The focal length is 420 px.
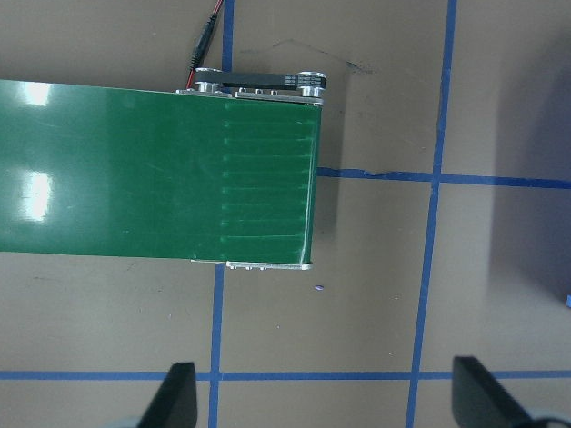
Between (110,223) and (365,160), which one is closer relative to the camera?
(110,223)

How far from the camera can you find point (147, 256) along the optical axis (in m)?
0.39

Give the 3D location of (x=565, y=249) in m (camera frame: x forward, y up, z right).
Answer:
(0.503, -0.043, 0.339)

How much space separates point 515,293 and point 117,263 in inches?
18.25

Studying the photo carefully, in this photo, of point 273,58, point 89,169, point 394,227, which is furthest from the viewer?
point 394,227

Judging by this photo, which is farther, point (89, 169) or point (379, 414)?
point (379, 414)

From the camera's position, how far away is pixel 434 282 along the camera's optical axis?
49.4 cm

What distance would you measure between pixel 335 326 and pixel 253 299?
0.336ft

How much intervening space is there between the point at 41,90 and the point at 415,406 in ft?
1.73

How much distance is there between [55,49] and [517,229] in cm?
54.1

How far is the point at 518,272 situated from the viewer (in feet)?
1.65

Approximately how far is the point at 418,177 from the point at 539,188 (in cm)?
14.9

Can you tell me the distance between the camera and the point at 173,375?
133 millimetres

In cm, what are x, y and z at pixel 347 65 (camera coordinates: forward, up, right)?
(44.8, 15.8, 6.7)

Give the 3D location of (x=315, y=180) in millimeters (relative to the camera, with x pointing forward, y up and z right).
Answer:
(392, 31, 28)

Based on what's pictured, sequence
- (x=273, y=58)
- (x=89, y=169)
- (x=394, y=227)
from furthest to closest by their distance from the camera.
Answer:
(x=394, y=227) > (x=273, y=58) > (x=89, y=169)

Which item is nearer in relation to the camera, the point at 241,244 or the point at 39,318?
the point at 241,244

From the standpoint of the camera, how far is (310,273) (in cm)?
47.8

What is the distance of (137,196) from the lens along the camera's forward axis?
0.38 meters

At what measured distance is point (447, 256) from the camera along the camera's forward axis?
0.49 m

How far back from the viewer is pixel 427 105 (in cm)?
46.2

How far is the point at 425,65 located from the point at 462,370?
0.40 meters

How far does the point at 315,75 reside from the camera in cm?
37.4
